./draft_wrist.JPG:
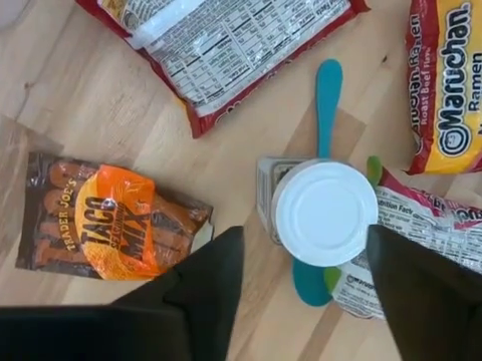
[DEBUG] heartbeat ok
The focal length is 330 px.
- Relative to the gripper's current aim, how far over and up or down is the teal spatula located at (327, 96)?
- Right: 23 mm and up: 35 mm.
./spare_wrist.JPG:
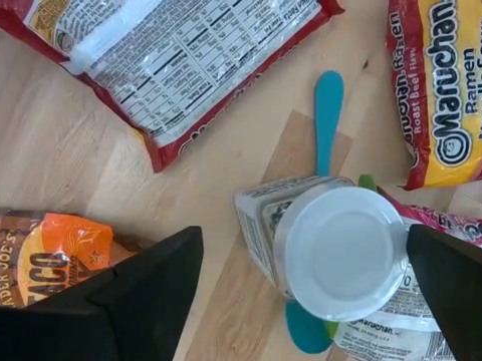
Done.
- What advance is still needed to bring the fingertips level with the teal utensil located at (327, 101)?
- 122 mm.
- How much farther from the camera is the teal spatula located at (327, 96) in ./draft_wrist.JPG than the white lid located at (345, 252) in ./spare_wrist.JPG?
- 133 mm.
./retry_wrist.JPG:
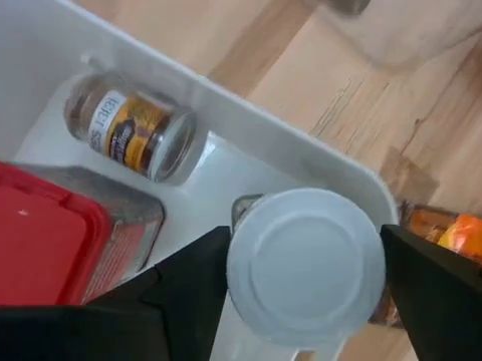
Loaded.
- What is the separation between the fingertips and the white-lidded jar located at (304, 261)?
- 19 mm.
